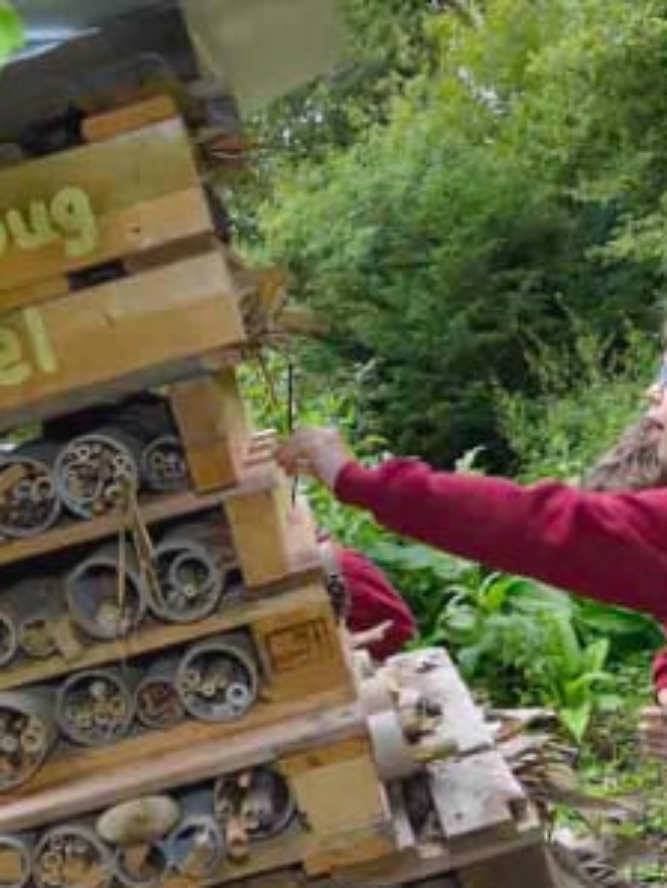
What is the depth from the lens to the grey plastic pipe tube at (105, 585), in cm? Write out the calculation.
Edge pixels: (109, 544), (109, 640)
Real span across the view ≈ 16.6 cm
Span in pixels = 640 - 544 = 96 px
Focal length ≈ 1320 px
Distance from the camera = focal length × real span / span in pixels = 1320 × 16.6 / 96 = 228.3 cm
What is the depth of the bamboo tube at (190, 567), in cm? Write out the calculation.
Edge pixels: (190, 522), (190, 621)
Real span across the view ≈ 17.2 cm
Span in pixels = 621 - 522 = 99 px
Distance from the camera = focal length × real span / span in pixels = 1320 × 17.2 / 99 = 229.3 cm
